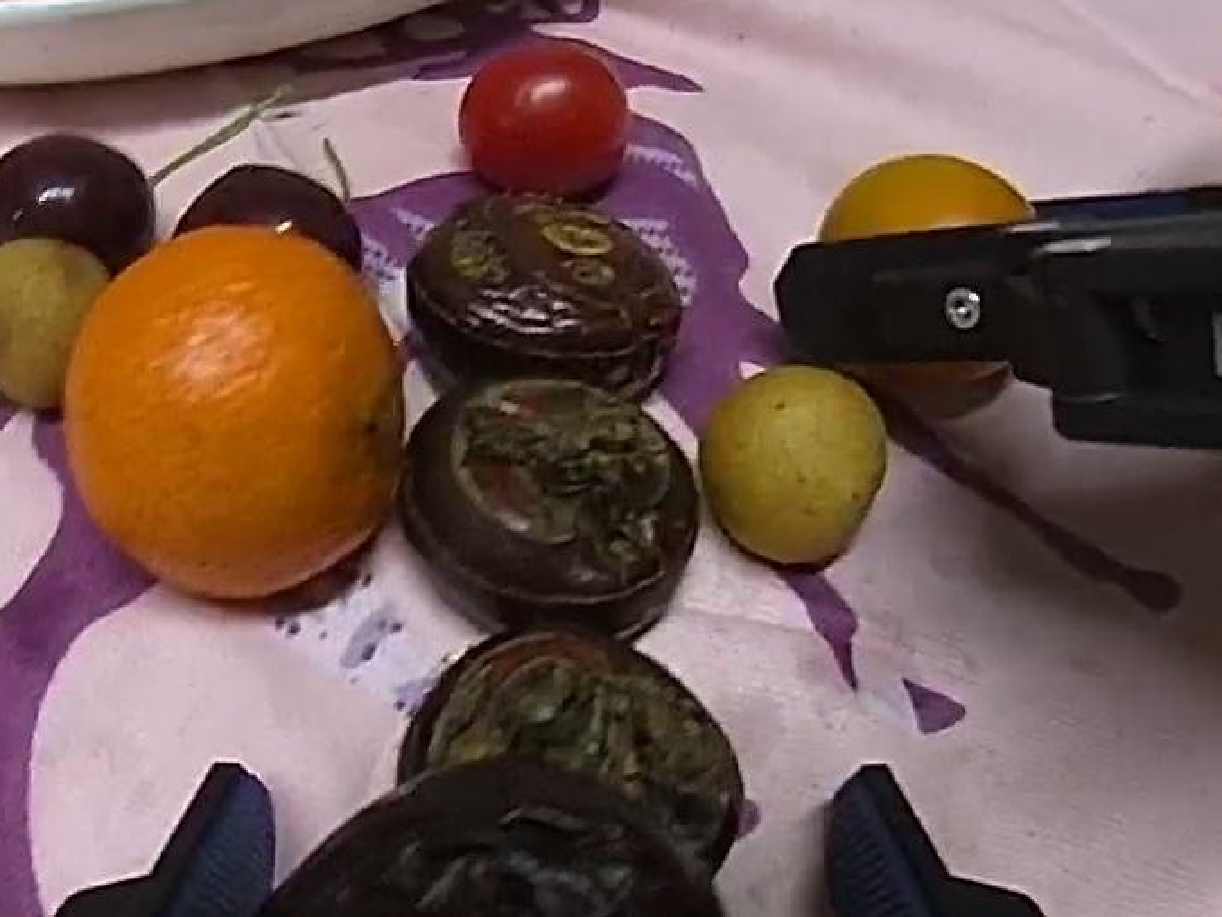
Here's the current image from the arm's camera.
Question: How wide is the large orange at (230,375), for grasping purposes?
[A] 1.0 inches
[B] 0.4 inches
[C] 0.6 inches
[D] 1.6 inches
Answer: D

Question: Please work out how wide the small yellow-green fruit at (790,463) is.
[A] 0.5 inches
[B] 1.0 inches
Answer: B

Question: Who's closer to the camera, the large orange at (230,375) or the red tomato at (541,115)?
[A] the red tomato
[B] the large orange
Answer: B

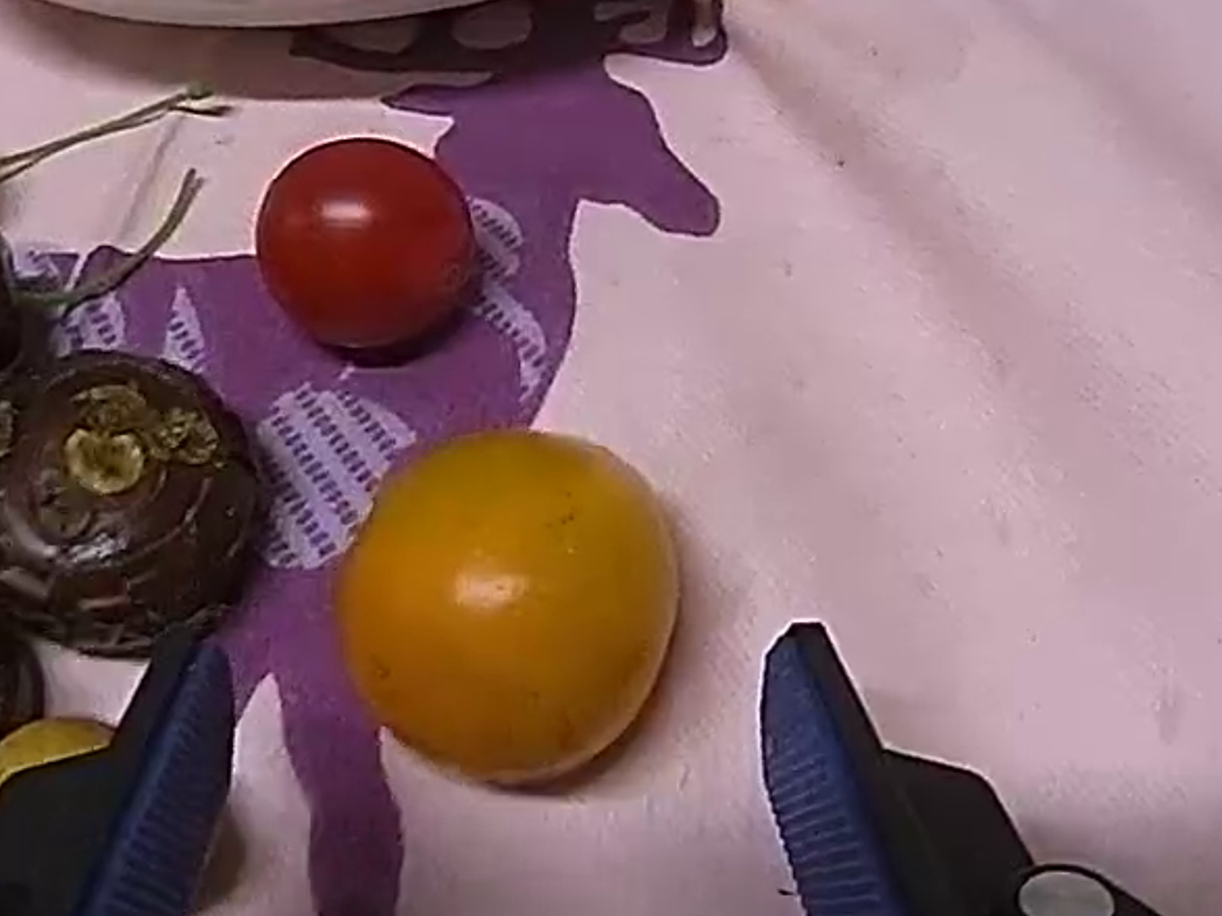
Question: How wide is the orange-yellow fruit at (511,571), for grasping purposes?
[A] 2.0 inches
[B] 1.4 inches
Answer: B

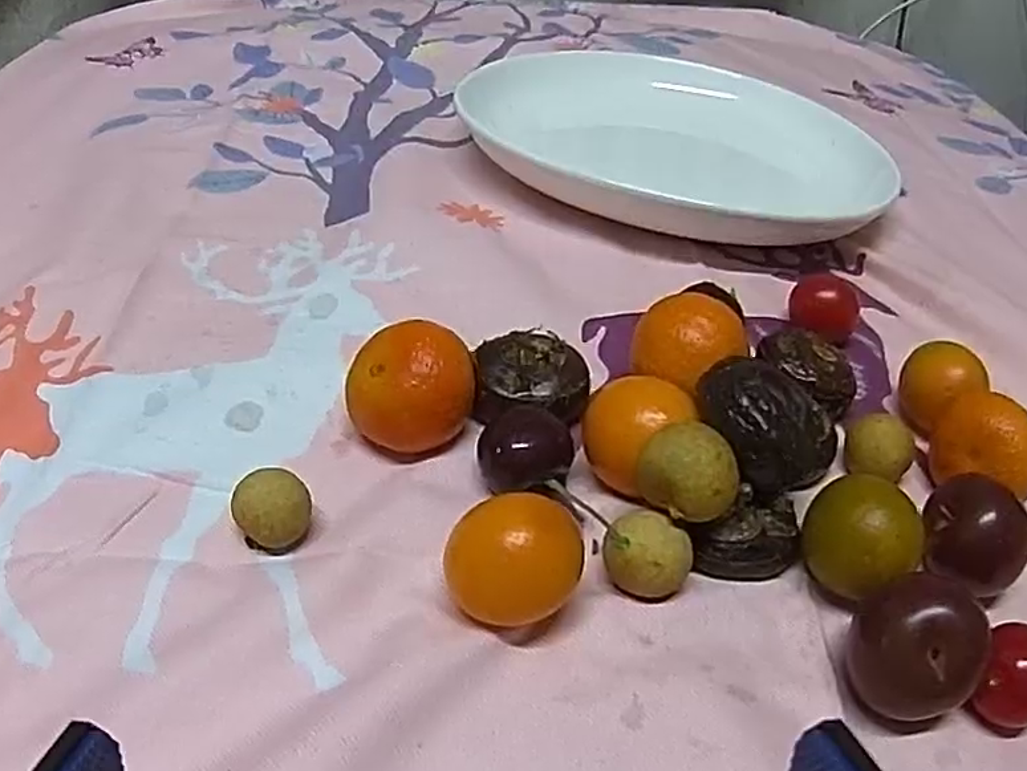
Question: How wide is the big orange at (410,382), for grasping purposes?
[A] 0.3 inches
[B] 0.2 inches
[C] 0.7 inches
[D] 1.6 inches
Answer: D

